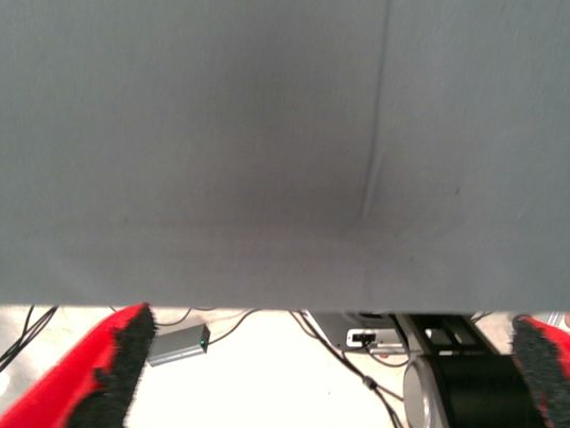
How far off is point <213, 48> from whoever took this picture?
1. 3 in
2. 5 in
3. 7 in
3
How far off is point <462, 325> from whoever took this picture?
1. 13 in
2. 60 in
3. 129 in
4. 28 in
4
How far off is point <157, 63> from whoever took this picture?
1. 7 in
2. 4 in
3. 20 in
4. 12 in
1
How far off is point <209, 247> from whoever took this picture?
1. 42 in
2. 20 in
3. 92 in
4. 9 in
4
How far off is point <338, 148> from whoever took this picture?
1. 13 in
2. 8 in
2
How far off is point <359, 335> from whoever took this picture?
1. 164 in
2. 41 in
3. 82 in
2
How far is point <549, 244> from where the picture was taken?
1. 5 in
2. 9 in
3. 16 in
2
